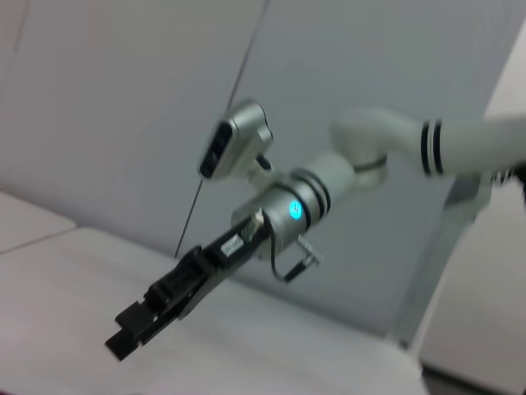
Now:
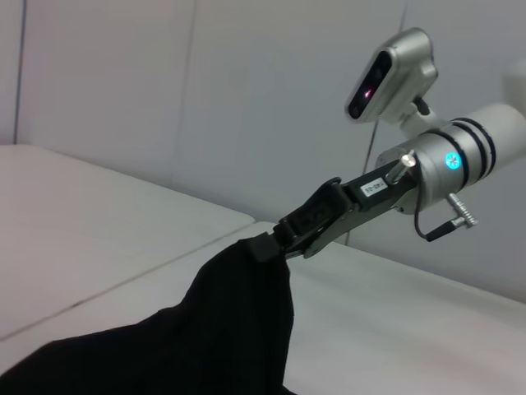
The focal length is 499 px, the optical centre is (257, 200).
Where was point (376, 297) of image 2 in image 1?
[195, 314]
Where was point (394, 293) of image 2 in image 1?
[215, 310]
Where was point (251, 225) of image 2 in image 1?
[71, 231]
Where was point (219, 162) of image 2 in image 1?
[41, 157]
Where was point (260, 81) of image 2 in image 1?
[95, 74]
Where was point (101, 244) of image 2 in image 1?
out of view
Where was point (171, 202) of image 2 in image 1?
out of view
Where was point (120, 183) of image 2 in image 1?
out of view
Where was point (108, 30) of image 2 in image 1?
out of view
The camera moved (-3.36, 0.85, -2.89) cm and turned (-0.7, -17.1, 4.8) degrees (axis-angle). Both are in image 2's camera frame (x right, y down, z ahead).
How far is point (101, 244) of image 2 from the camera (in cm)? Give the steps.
Match in image 1: out of view, so can't triangulate
Depth ≈ 67.6 cm
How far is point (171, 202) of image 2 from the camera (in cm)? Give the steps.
Match in image 1: out of view, so can't triangulate
Depth ≈ 92.9 cm
